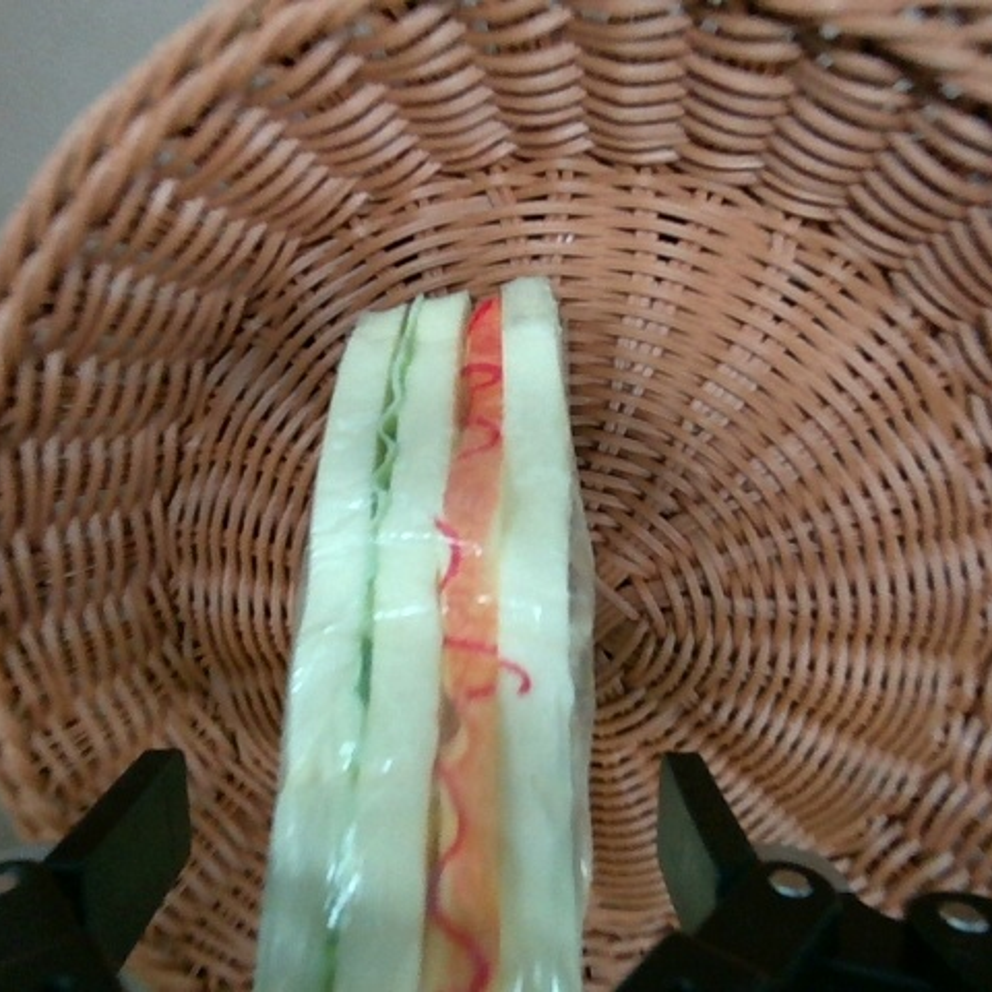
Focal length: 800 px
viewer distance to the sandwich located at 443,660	134 mm
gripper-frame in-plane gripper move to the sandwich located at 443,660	Right: 4 mm, up: 31 mm
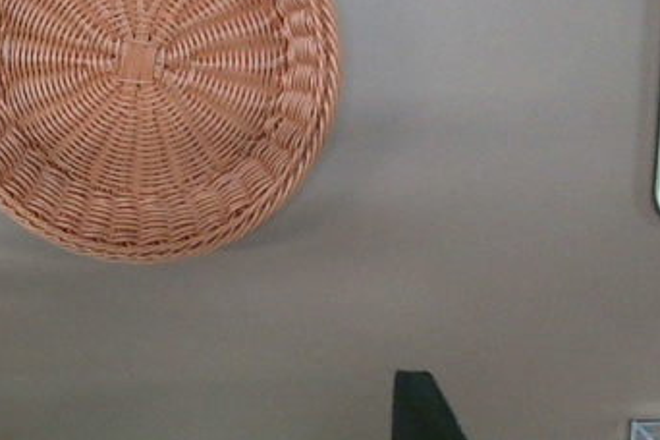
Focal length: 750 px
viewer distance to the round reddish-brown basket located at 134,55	570 mm
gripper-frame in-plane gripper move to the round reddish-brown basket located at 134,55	Left: 62 mm, up: 51 mm
